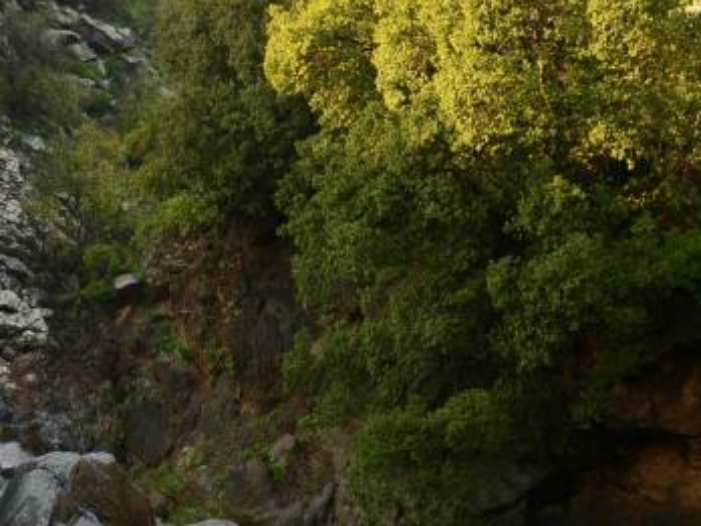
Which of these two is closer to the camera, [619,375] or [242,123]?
[619,375]

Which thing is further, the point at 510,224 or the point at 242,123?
the point at 242,123

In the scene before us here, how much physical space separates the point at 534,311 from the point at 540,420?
2.31 m

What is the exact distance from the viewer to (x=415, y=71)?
17.5 m

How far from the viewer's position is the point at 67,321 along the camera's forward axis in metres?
30.9

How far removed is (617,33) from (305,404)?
12234 millimetres

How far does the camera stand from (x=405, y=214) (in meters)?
17.4

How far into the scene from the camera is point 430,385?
58.8ft

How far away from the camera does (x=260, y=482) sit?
24.2 m

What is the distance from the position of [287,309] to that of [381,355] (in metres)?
8.63

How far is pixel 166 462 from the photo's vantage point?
26491 millimetres

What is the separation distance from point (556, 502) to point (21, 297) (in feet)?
59.5

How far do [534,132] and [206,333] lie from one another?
549 inches

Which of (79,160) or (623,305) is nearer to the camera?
(623,305)

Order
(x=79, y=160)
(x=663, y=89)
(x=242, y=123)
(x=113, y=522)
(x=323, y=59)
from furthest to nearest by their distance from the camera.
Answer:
(x=79, y=160) > (x=242, y=123) > (x=323, y=59) > (x=663, y=89) > (x=113, y=522)

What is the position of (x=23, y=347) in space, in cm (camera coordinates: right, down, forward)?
(-864, 224, 2911)

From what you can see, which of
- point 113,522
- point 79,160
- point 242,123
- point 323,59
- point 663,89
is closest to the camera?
point 113,522

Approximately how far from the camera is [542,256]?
15.6 metres

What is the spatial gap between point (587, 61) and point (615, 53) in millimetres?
511

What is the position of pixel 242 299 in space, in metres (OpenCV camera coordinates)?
(-2.58, 0.86, 26.85)

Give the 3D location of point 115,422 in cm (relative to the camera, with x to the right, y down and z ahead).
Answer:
(-587, 399, 2779)

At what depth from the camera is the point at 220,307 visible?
27.5 m

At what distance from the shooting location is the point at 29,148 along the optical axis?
39.5 meters
